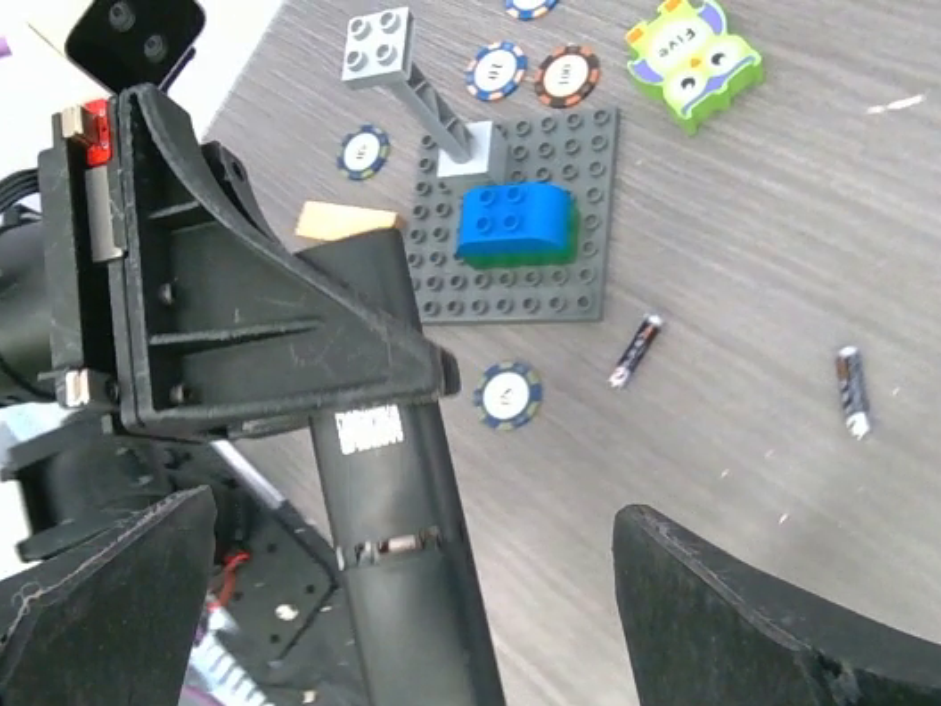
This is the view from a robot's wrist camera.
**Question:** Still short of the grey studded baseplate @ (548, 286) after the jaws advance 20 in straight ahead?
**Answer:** No

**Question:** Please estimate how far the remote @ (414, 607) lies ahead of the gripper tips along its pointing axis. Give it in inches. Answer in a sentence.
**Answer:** Counting only the direction the gripper points, the remote @ (414, 607) is ahead of the jaw tips by 0.6 in.

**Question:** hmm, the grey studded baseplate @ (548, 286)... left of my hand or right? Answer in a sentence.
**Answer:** For alignment with the grey studded baseplate @ (548, 286), the direction of travel is right.

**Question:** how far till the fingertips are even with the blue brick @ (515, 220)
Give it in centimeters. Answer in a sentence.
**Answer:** Moving straight along its axis, the tool tip reaches the level of the blue brick @ (515, 220) after 26.2 cm.

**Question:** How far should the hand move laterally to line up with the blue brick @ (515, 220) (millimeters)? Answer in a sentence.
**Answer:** Centering the tool tip on the blue brick @ (515, 220) calls for a sideways translation of 50 mm to the right.

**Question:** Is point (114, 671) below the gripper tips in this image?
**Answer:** Yes.

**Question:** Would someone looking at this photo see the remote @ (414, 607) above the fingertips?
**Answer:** No.

